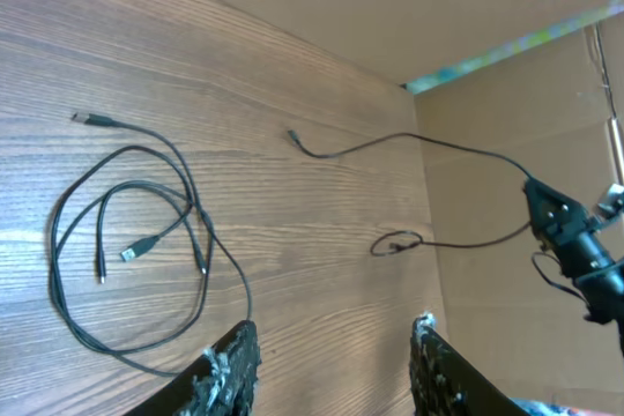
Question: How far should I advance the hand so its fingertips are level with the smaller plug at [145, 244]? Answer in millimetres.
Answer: 325 mm more.

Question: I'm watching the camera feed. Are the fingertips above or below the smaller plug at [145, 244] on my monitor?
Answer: In the frame, the fingertips are below the smaller plug at [145, 244].

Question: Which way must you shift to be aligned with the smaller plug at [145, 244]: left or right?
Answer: Easy: left.

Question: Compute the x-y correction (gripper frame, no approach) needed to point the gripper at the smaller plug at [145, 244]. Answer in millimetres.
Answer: Move 242 mm left and 171 mm down.

